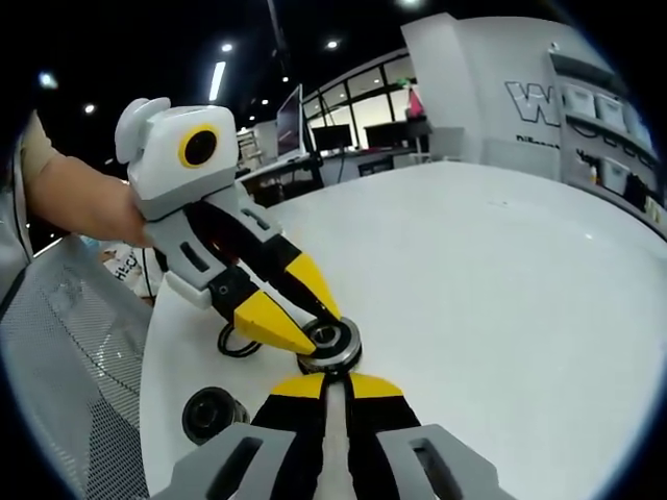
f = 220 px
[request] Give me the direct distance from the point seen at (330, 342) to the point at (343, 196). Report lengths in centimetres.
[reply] Around 44.9 centimetres.
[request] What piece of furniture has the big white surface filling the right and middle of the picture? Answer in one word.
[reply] Table
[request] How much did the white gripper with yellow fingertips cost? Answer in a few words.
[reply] Can't tell from the photo.
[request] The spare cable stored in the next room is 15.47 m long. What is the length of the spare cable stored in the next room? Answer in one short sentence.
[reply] The spare cable is 15.47 m long.
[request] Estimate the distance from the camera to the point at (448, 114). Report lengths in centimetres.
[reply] Around 164.8 centimetres.
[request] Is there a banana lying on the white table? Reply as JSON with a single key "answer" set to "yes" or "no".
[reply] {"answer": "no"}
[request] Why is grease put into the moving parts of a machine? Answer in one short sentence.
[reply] Grease reduces friction and wear between the moving parts.
